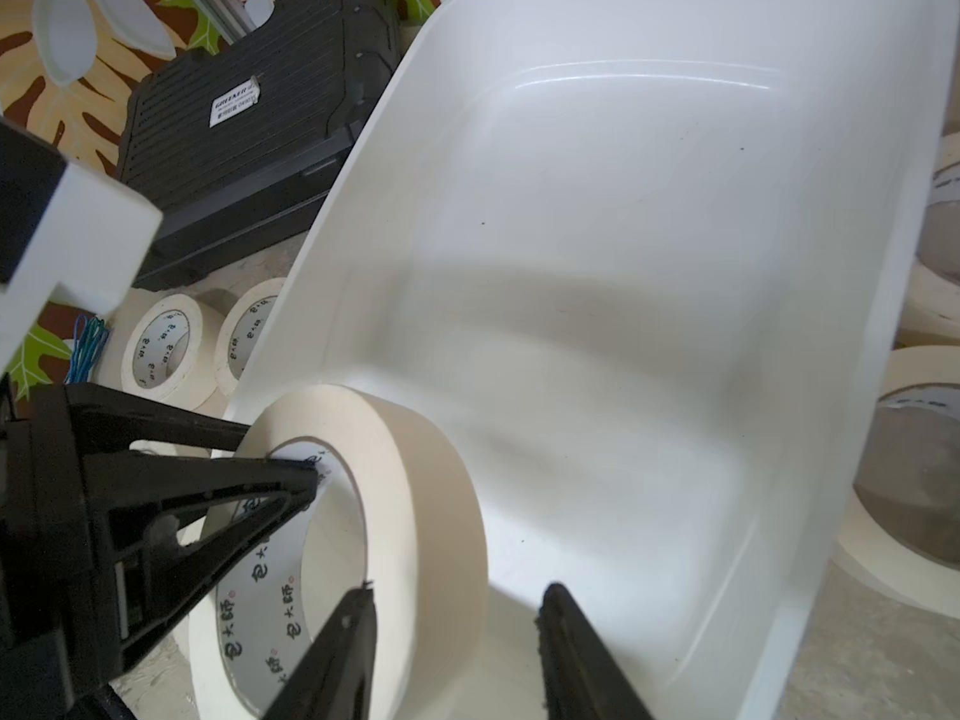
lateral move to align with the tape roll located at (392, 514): left 1.8 cm
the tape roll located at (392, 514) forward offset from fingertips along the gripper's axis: 3.0 cm
